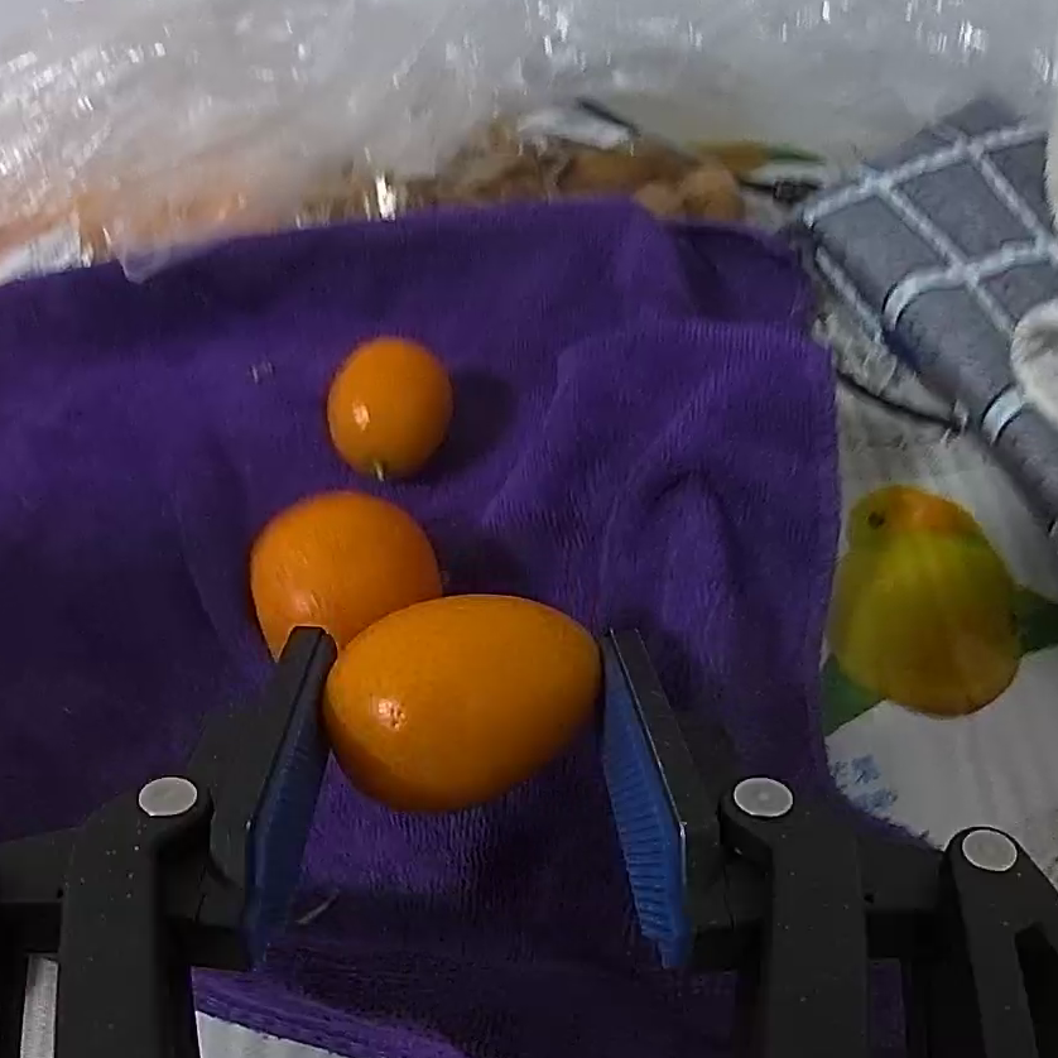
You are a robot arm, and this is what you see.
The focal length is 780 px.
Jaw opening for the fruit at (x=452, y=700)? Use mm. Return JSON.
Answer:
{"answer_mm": 40}
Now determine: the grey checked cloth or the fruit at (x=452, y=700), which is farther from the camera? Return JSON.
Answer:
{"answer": "grey checked cloth"}
